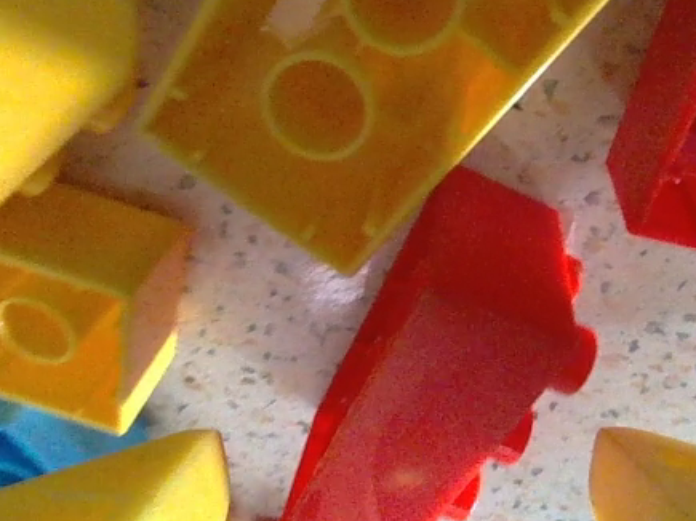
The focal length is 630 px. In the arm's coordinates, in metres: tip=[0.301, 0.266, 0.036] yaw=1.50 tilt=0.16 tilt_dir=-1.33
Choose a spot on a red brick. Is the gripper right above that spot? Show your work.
Red brick: pixel (437, 398)
Spot straight below the gripper: (408, 460)
Offset right in the image ≈ 0.005 m
Offset up in the image ≈ 0.020 m
Image right, in the arm's axes = (cos(yaw), sin(yaw)) = (cos(1.50), sin(1.50)) = (0.071, 0.997)
Image up, in the arm's axes = (-sin(yaw), cos(yaw)) = (-0.997, 0.071)
Move = offset right · image right + offset up · image up = 0.005 · (0.071, 0.997) + 0.020 · (-0.997, 0.071) = (-0.020, 0.006) m
New position = tip + move = (0.301, 0.266) + (-0.020, 0.006) = (0.281, 0.272) m
Distance to move = √((-0.020)² + 0.006²) = 0.021 m
Lined up (within 0.02 m)? 0.021 ≥ 0.02, so no
